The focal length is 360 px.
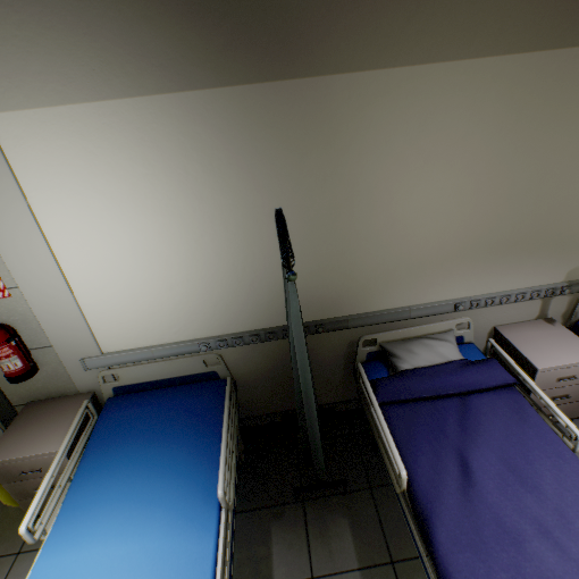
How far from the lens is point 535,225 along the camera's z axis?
2.59m

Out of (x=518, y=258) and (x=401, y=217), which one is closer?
(x=401, y=217)

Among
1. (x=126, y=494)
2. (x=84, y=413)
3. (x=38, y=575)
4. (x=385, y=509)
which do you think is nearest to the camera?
(x=38, y=575)

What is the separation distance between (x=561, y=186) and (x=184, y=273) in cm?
270

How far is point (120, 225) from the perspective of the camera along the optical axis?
2.39 m

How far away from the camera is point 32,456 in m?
2.43

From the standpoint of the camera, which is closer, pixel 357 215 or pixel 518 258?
pixel 357 215

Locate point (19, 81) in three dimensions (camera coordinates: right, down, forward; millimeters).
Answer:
(-1380, -1067, 2024)

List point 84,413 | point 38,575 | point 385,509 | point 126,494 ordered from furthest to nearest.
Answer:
point 84,413 > point 385,509 > point 126,494 > point 38,575

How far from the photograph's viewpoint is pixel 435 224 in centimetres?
254

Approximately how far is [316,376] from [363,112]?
2016mm

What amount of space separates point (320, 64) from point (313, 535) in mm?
2901

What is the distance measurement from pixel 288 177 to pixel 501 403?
2012 mm

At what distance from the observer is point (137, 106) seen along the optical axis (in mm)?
2105

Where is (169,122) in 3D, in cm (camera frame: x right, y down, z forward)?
(-67, -94, 215)

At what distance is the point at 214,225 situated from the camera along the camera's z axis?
2.43 meters

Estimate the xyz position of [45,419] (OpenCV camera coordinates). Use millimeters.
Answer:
(-1753, 950, 2702)

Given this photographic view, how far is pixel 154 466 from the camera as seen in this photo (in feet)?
7.61

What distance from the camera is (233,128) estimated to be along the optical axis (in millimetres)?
2185

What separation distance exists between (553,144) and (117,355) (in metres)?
3.38

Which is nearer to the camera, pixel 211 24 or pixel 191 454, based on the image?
pixel 211 24

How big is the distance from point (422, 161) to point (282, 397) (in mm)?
2168

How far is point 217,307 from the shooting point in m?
2.71
